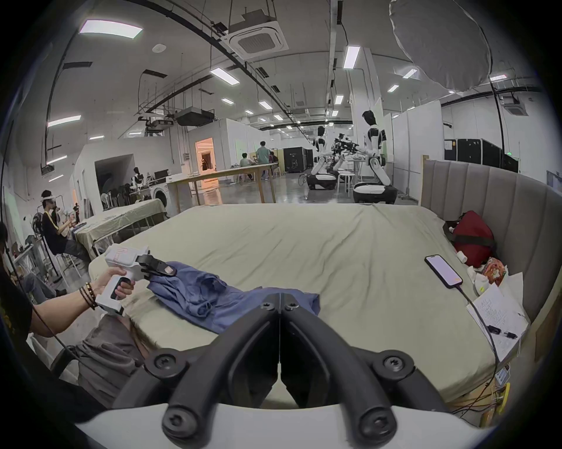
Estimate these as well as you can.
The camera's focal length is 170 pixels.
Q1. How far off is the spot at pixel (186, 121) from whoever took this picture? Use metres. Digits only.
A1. 5.388

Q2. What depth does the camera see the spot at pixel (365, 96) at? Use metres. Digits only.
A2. 4.091

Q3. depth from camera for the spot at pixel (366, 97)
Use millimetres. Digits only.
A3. 4086

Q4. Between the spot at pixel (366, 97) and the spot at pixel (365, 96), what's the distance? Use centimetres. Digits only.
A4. 4.5

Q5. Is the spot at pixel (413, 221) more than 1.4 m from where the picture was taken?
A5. nope

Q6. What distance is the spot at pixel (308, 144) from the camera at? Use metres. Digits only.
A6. 7.415

